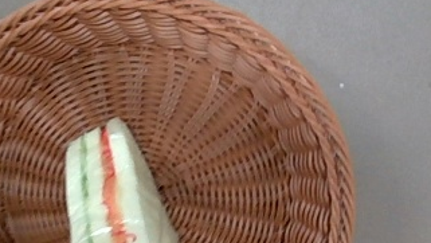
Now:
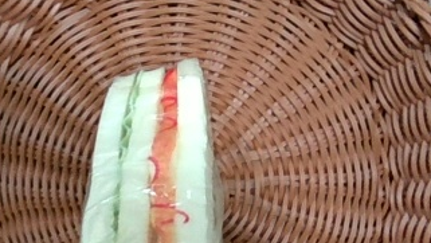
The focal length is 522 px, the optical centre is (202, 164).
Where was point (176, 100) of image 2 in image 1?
[111, 153]
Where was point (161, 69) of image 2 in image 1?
[97, 127]
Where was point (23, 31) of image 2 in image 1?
out of view
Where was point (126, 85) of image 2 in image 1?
[77, 149]
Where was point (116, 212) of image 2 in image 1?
out of view
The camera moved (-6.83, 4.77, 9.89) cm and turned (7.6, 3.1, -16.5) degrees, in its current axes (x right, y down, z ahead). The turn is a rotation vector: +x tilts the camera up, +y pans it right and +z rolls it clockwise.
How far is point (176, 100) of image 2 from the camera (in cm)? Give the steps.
In image 1: (111, 153)
Lens distortion: small
Corrected for the turn = (111, 153) rotated by (-7.6, -3.1, 16.5) degrees = (79, 192)
Parallax in x = 79 - 176 = -97 px
Pixels from centre = 79 - 202 = -123 px
Depth = (focal length × move right - pixels from centre × move ahead) / parallax = (522 × (-6.83) - (-123) × 9.89) / (-97) = (-3565.26 - (-1216.47)) / (-97) = -2348.79 / (-97) = 24.2 cm
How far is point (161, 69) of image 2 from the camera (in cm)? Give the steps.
In image 1: (97, 127)
Lens distortion: small
Corrected for the turn = (97, 127) rotated by (-7.6, -3.1, 16.5) degrees = (73, 163)
Parallax in y = 163 - 69 = 94 px
Pixels from centre = 163 - 164 = -1 px
Depth = (focal length × move down - pixels from centre × move ahead) / parallax = (522 × 4.77 - (-1) × 9.89) / 94 = (2489.94 - (-9.89)) / 94 = 2499.83 / 94 = 26.6 cm
